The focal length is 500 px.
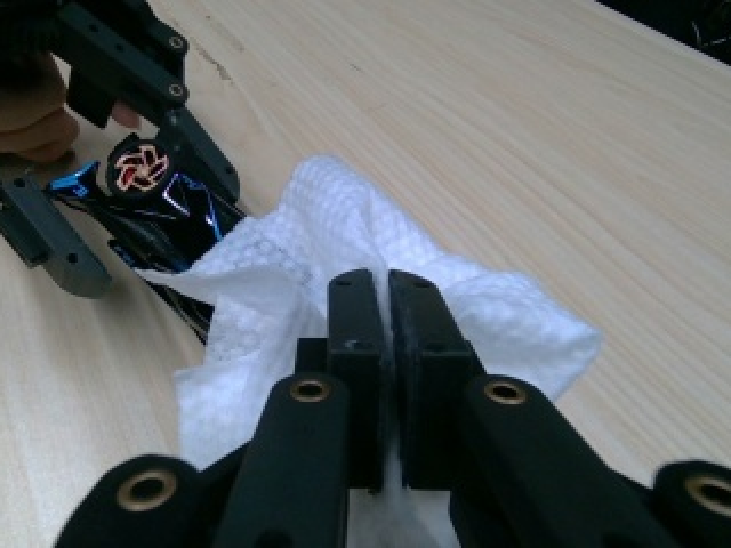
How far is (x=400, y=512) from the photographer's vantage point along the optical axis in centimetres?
8.2

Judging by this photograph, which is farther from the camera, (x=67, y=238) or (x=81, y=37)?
(x=81, y=37)

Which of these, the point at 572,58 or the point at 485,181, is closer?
the point at 485,181

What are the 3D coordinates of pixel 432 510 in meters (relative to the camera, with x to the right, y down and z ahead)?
(0.011, 0.038, 0.081)

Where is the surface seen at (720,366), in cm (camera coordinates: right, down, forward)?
(14.1, 3.7, 20.9)

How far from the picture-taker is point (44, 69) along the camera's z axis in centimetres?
18.7

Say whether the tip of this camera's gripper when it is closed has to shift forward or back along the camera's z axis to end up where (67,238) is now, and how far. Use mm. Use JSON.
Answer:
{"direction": "forward", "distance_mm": 28}

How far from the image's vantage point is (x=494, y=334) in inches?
3.92

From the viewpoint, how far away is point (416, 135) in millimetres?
285

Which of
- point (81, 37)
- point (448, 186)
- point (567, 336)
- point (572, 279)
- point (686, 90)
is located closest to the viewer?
point (567, 336)

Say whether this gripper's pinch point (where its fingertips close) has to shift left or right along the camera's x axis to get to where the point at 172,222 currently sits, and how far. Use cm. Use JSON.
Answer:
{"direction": "left", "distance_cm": 6.3}

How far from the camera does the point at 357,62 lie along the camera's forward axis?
1.083 feet

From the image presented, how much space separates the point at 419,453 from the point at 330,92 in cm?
26.9

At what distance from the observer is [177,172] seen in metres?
0.157

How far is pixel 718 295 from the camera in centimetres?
23.4

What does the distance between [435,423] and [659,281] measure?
0.665 ft

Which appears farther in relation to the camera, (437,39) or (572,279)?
(437,39)

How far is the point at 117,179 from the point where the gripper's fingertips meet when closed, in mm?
93

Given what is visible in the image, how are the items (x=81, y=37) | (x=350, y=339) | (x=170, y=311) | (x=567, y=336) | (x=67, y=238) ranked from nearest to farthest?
(x=350, y=339), (x=567, y=336), (x=67, y=238), (x=81, y=37), (x=170, y=311)

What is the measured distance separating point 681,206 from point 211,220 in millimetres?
244

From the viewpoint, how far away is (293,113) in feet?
0.936

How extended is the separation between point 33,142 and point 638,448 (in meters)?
0.267

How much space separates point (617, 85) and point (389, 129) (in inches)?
6.91

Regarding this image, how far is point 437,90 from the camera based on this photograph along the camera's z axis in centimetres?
31.9

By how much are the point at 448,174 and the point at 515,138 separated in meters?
0.059

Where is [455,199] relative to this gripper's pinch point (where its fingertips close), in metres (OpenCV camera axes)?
(0.045, -0.046, 0.141)

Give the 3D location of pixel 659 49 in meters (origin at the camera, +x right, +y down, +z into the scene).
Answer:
(0.224, -0.172, 0.396)
